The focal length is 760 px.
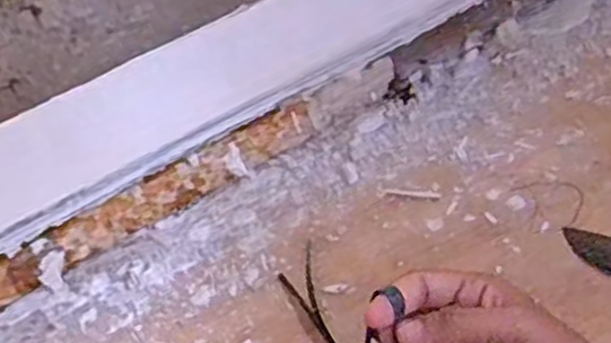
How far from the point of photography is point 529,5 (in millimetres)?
705

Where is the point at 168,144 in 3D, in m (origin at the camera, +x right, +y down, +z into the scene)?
(-0.098, -0.018, 0.577)

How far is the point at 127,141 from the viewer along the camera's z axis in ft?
1.900

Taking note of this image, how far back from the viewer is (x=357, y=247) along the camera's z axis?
1.806 feet

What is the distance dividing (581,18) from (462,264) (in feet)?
0.971

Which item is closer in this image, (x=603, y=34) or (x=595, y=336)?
(x=595, y=336)

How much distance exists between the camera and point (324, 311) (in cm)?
51.7

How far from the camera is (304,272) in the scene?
0.544m

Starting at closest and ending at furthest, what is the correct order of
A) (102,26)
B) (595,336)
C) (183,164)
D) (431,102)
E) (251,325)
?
(595,336), (251,325), (183,164), (431,102), (102,26)

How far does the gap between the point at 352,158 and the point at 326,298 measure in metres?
0.136

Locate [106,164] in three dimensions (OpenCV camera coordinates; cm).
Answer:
(-14.0, -0.4, 57.0)

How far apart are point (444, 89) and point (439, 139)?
0.059 m

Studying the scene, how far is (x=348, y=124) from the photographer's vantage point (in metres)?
0.639

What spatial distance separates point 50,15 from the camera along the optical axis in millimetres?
2279

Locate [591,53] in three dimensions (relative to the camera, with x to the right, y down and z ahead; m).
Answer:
(0.253, -0.105, 0.658)

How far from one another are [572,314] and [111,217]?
0.334 m

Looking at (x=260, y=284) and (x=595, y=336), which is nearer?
(x=595, y=336)

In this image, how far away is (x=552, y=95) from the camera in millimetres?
631

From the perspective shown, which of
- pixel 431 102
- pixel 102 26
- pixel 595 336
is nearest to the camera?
pixel 595 336

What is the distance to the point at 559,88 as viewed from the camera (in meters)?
0.637

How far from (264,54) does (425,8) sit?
0.141m

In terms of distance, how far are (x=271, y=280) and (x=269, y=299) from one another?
16 millimetres

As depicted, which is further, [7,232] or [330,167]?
[330,167]
